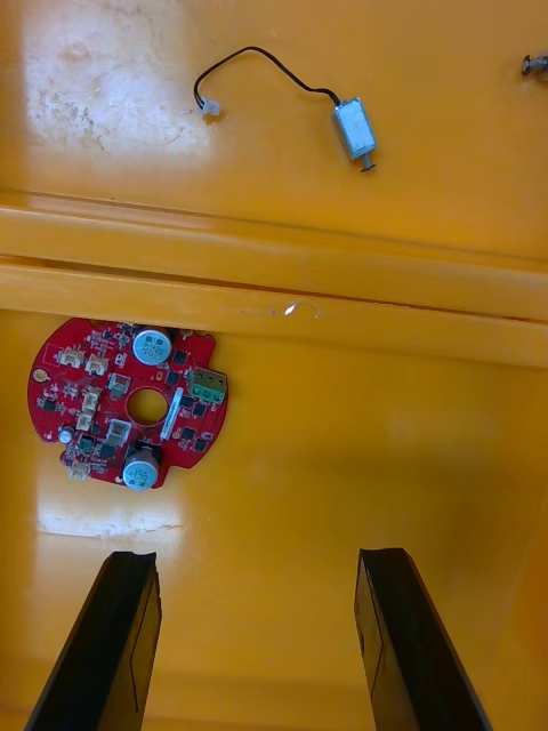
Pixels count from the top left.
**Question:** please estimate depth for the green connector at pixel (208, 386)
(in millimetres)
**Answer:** 203 millimetres.

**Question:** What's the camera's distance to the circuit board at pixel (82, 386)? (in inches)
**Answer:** 8 inches.

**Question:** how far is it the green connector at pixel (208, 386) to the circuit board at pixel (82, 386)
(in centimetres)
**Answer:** 6 centimetres.

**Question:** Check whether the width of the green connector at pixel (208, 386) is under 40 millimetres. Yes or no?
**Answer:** Yes.

